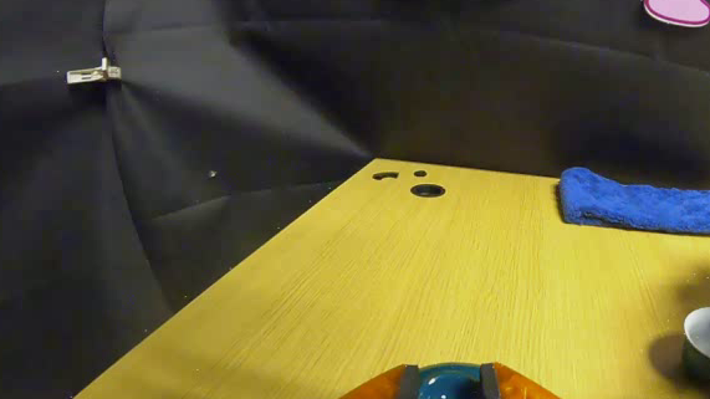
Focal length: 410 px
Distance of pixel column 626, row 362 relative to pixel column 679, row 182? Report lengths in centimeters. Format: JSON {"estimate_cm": 49.3}
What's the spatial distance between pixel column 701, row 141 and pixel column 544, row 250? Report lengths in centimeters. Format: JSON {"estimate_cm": 39.6}
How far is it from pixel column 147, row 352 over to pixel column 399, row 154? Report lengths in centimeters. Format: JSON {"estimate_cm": 57.4}
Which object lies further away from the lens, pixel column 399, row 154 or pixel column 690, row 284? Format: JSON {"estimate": "pixel column 399, row 154"}
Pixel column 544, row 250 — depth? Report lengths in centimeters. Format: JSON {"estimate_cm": 43.1}
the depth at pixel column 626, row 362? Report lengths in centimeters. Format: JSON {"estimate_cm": 23.8}
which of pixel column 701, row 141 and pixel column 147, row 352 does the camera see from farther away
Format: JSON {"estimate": "pixel column 701, row 141"}
